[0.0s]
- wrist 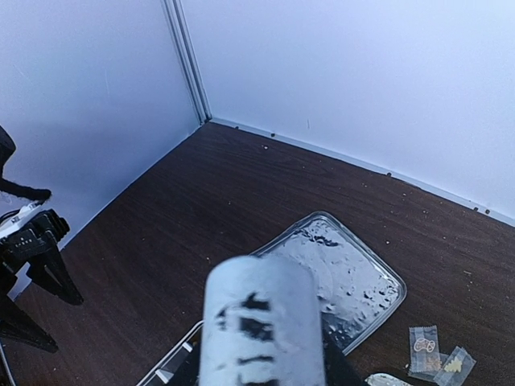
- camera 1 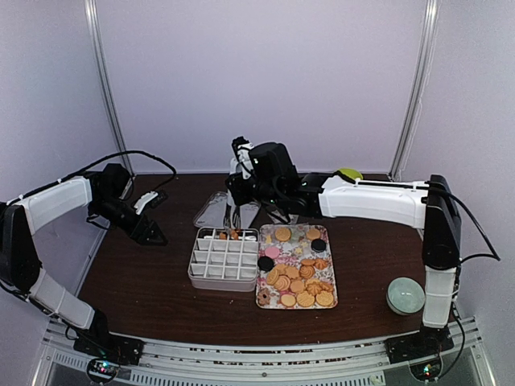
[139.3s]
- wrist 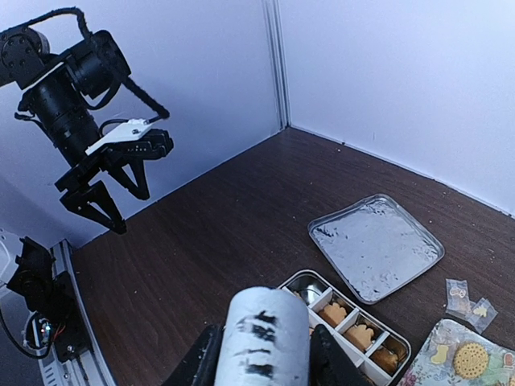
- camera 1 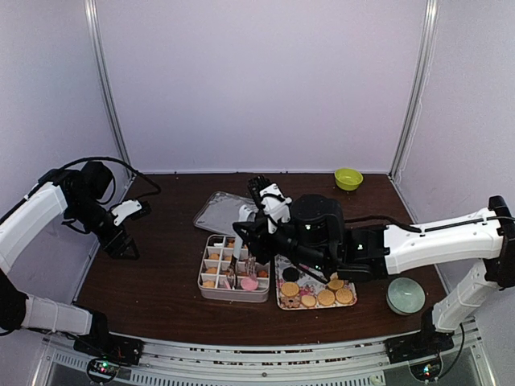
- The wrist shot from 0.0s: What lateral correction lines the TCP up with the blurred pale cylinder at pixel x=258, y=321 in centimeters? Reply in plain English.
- Compared with the fingertips, the blurred pale cylinder at pixel x=258, y=321 sits off to the side by 0.2 centimeters to the left.
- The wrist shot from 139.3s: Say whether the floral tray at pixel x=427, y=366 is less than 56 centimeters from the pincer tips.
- yes
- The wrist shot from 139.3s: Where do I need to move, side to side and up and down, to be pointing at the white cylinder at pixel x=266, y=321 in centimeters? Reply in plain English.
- Lining the jaws up with the white cylinder at pixel x=266, y=321 requires a translation of 0.1 centimeters to the left and 3.1 centimeters up.
